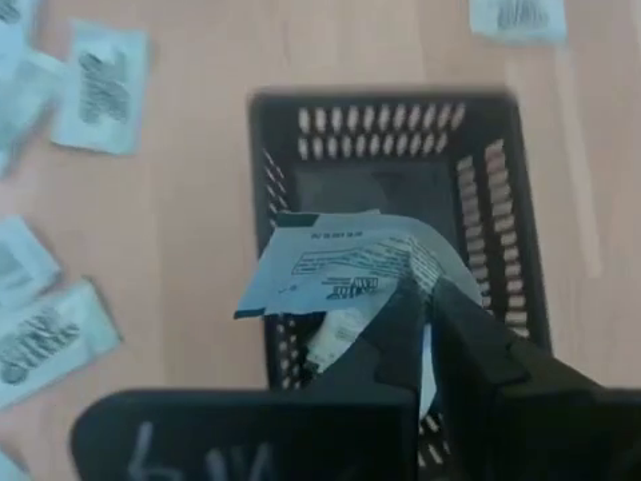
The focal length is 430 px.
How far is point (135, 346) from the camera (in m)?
0.195
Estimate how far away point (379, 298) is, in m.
0.114
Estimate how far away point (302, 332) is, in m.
0.189
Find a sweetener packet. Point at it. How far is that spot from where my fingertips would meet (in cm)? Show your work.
Where the fingertips would meet: at (417, 316), depth ≈ 10.9 cm
Sweetener packet: at (24, 348), depth ≈ 18.5 cm
Forward = object depth - fingertip depth = 18.5 - 10.9 = 7.6 cm
Right of the fingertips ≈ -16.3 cm
Down from the fingertips ≈ 2.7 cm
Total distance = sqrt(forward^2 + right^2 + down^2) = sqrt(7.6^2 + (-16.3)^2 + 2.7^2) = 18.2 cm
